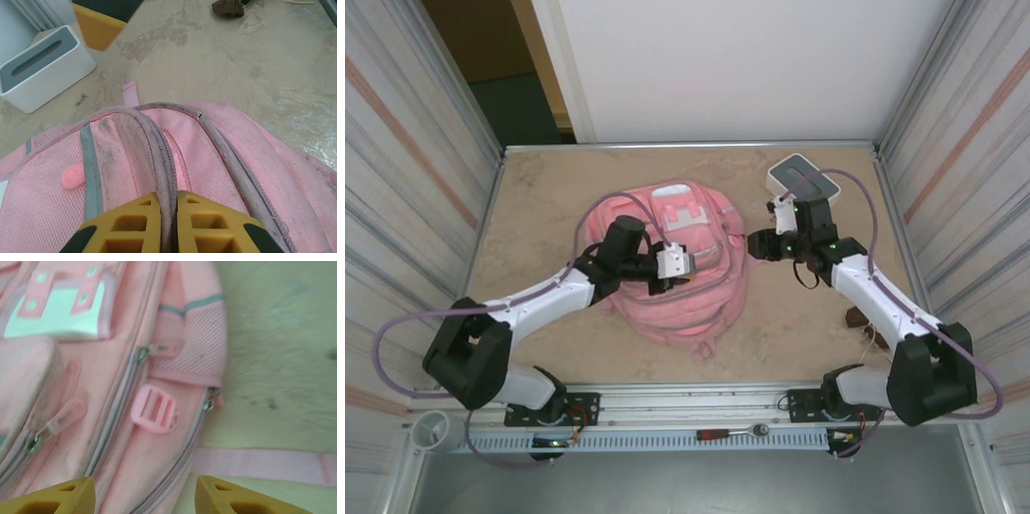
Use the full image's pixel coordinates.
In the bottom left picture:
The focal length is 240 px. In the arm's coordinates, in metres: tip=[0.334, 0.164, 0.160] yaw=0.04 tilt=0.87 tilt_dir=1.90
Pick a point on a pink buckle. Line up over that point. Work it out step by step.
Pink buckle: at (156, 410)
Going straight down, the gripper lands at: (196, 489)
Error right in the image ≈ -0.015 m
Error up in the image ≈ 0.057 m
Image right, in the arm's axes = (cos(yaw), sin(yaw)) = (cos(0.04), sin(0.04)) = (0.999, 0.040)
Image up, in the arm's axes = (-sin(yaw), cos(yaw)) = (-0.040, 0.999)
Move = error right × image right + error up × image up = -0.015 × (0.999, 0.040) + 0.057 × (-0.040, 0.999) = (-0.017, 0.056) m
New position = tip + move = (0.334, 0.164) + (-0.017, 0.056) = (0.317, 0.220) m
Length of the move = √((-0.017)² + 0.056²) = 0.059 m
Lined up to begin with (within 0.02 m)? 0.059 ≥ 0.02, so no
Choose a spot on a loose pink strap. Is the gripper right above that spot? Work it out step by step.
Loose pink strap: at (259, 463)
Going straight down, the gripper lands at: (196, 489)
Error right in the image ≈ 0.059 m
Error up in the image ≈ 0.022 m
Image right, in the arm's axes = (cos(yaw), sin(yaw)) = (cos(0.04), sin(0.04)) = (0.999, 0.040)
Image up, in the arm's axes = (-sin(yaw), cos(yaw)) = (-0.040, 0.999)
Move = error right × image right + error up × image up = 0.059 × (0.999, 0.040) + 0.022 × (-0.040, 0.999) = (0.058, 0.024) m
New position = tip + move = (0.334, 0.164) + (0.058, 0.024) = (0.392, 0.188) m
Length of the move = √(0.058² + 0.024²) = 0.063 m
Lined up (within 0.02 m)? 0.063 ≥ 0.02, so no
